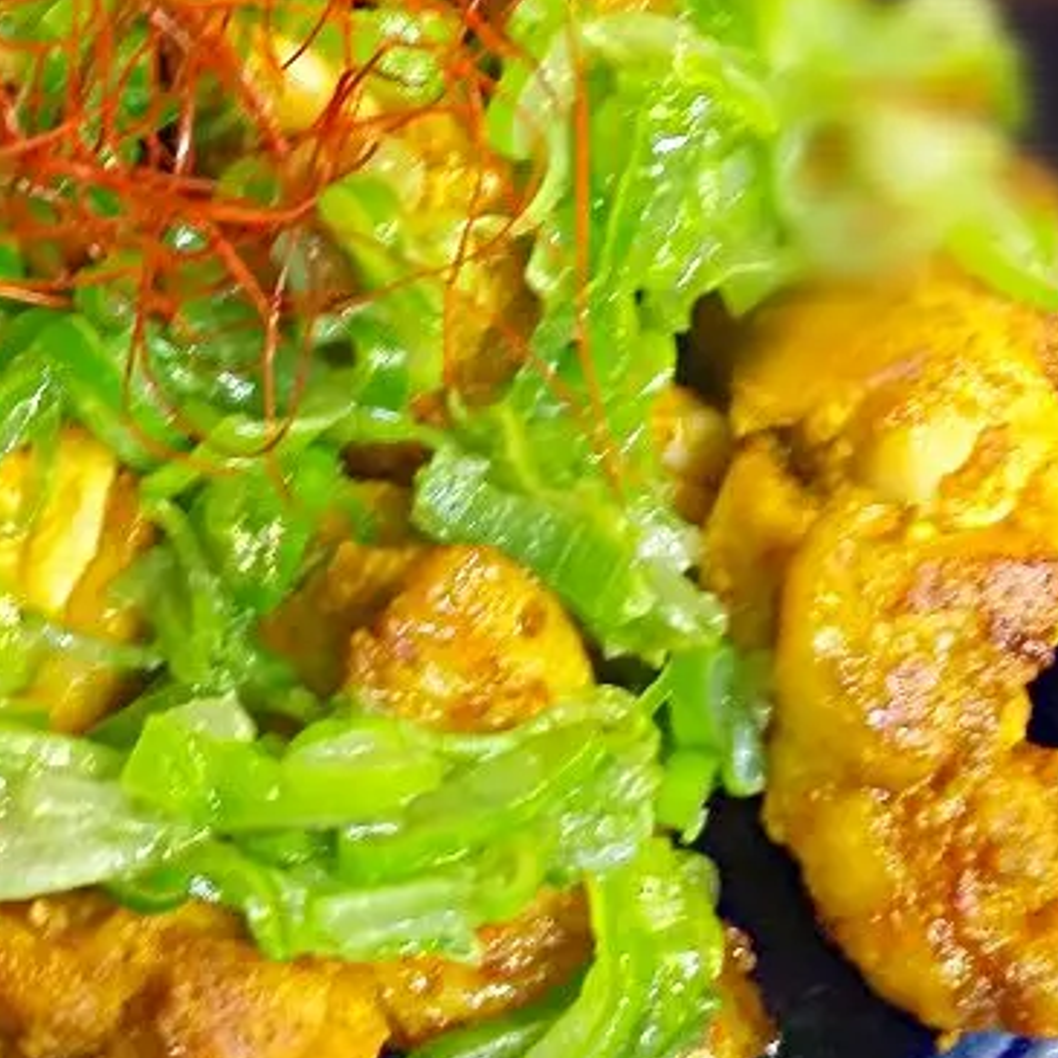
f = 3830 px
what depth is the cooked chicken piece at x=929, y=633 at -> approx. 33.4 centimetres
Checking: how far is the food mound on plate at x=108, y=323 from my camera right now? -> approx. 34.9 centimetres
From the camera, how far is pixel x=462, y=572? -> approx. 33.8 centimetres
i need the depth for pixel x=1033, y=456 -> approx. 34.1 centimetres
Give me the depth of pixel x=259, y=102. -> approx. 35.3 centimetres
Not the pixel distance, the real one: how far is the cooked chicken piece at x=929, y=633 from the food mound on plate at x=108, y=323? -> approx. 7.8 centimetres
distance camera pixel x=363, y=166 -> approx. 35.2 centimetres
